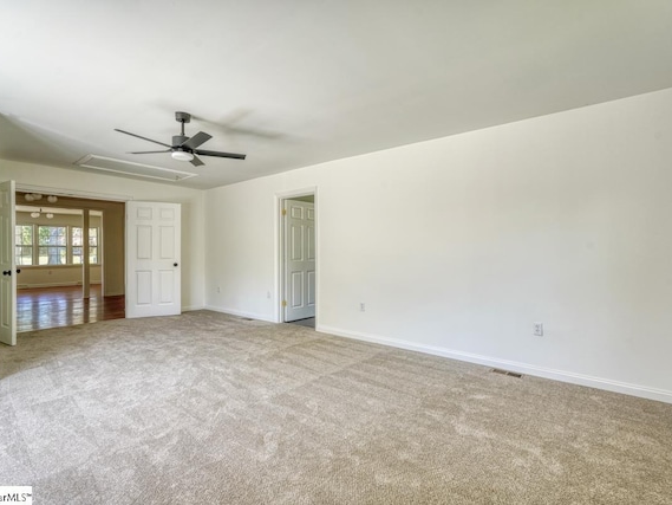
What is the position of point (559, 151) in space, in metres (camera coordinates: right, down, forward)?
(2.07, -0.93, 3.09)

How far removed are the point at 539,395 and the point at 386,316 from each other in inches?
76.1

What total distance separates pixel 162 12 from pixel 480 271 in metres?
3.32

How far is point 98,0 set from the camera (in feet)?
6.00

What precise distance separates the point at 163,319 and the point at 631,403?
629cm

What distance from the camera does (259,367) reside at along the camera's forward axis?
359 centimetres

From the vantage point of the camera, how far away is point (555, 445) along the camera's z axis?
6.75ft

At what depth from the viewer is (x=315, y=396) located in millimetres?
2839

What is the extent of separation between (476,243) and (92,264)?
1333cm

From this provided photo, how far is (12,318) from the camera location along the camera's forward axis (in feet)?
14.3

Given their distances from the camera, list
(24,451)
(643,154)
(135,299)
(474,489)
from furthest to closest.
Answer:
(135,299) > (643,154) > (24,451) > (474,489)

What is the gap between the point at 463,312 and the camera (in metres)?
3.69

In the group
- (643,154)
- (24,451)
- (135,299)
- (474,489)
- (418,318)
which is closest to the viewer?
(474,489)

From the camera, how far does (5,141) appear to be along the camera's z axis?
4250mm

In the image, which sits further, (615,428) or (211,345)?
(211,345)

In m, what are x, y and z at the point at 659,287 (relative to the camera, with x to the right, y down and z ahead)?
(2.58, 0.28, 2.62)

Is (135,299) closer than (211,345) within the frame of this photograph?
No

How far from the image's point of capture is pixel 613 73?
240 cm

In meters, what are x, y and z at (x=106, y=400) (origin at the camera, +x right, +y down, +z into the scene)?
(-1.82, 1.18, 2.83)

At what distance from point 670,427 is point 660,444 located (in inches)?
12.4

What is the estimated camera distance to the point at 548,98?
2.81 m

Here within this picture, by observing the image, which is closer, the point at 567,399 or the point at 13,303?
the point at 567,399

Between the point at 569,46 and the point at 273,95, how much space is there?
7.01 feet
